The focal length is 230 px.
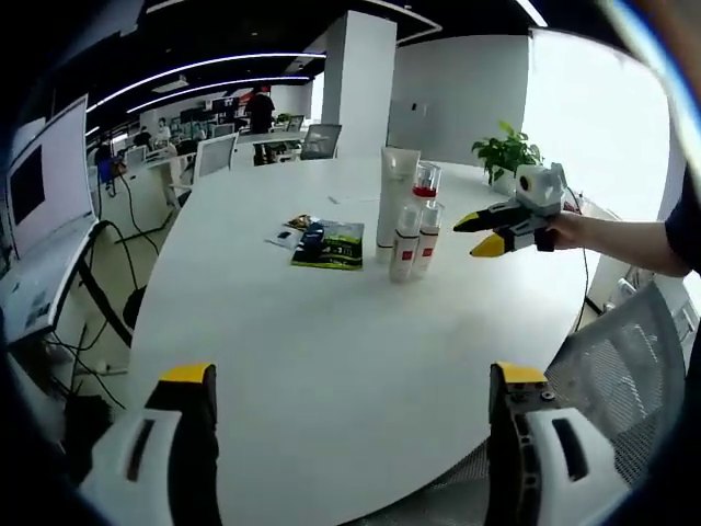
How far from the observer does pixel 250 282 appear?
1.074 feet

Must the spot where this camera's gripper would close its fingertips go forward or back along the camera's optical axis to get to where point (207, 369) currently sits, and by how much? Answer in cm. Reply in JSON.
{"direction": "back", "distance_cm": 3.7}

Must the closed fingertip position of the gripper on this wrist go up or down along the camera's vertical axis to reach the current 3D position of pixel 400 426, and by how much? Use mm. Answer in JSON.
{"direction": "down", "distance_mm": 105}

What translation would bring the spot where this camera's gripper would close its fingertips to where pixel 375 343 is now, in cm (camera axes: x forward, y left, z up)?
(13.4, -2.6, -4.3)

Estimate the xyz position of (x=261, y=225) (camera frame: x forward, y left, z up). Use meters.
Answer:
(0.475, 0.205, 0.084)

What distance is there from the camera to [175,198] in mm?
1477

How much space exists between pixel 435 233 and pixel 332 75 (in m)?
3.146

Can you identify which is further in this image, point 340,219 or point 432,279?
point 340,219

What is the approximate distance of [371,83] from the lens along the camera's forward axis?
2269 millimetres

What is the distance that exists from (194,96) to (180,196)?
4376 millimetres

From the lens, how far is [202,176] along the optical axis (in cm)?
135.4

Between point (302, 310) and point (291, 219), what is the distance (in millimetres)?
270

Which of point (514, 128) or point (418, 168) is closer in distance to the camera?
point (418, 168)

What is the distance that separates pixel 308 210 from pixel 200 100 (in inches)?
227.54

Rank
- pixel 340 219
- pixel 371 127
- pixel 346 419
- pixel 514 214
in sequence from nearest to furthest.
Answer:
pixel 346 419
pixel 514 214
pixel 340 219
pixel 371 127

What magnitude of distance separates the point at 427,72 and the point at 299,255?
3649 millimetres

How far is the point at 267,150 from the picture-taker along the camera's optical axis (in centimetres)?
289.7

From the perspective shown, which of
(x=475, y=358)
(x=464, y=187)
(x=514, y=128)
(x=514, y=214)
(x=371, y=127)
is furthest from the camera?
(x=371, y=127)

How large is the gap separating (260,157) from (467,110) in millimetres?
2992

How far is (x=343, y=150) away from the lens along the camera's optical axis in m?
2.711

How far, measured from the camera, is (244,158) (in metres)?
1.968

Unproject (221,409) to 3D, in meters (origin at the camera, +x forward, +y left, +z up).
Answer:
(0.170, 0.134, -0.147)

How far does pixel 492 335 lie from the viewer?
267 mm

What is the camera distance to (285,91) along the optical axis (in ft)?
15.879

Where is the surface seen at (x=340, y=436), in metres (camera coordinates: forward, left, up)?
(0.168, 0.013, -0.159)

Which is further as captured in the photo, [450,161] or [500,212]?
[450,161]

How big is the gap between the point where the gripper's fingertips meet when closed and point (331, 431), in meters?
0.117
